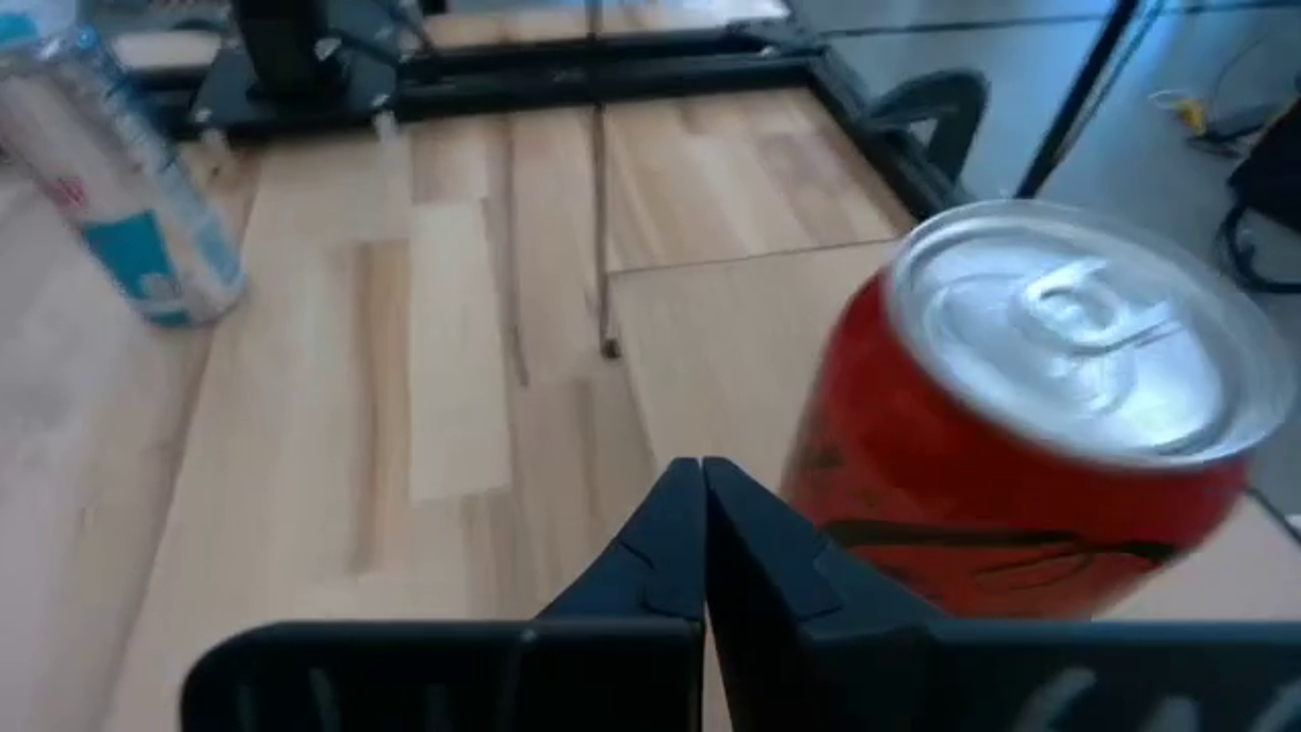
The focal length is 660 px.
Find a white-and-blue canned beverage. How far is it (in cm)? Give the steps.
Position in the image: (78, 133)
Endpoints: (55, 204), (158, 131)
Size in the image = √((158 - 55)² + (204 - 131)²) = 126 px
Actual size ≈ 4.9 cm
Depth = focal length · actual size / size in the image = 660 · 4.9 / 126 = 25.7 cm
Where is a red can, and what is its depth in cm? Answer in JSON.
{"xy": [1054, 387], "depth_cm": 9.5}
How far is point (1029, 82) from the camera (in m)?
2.422
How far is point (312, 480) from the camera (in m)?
0.269
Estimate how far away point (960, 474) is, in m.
0.096
